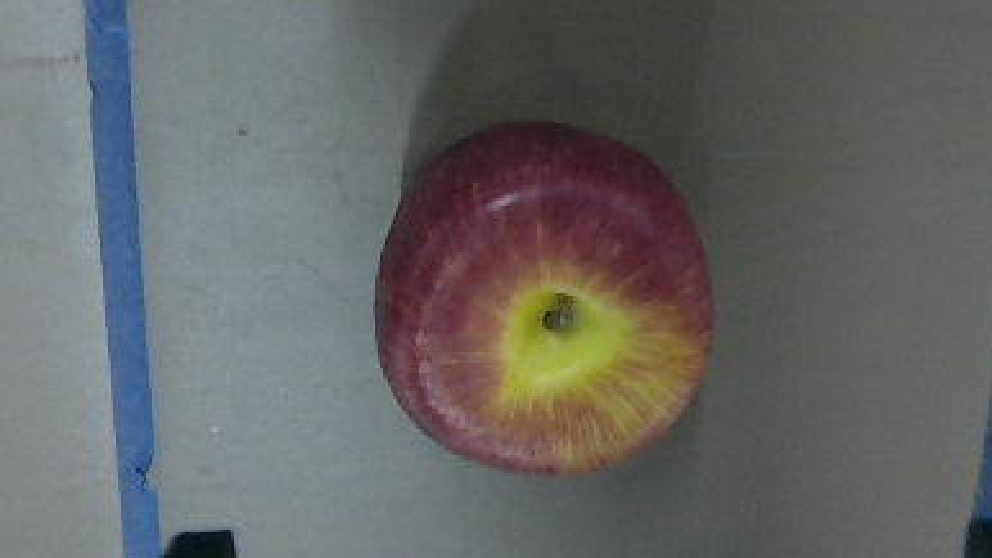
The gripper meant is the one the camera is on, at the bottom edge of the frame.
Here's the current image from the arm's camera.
Work out how much the end effector should move sideways and vertically to point at the red apple near <540, 307>. [millimetres] Answer: That's 4 millimeters left and 10 millimeters up.
Along the direction of approach, how far does the red apple near <540, 307> lie ahead of the tips? [millimetres] Answer: 90 millimeters forward.
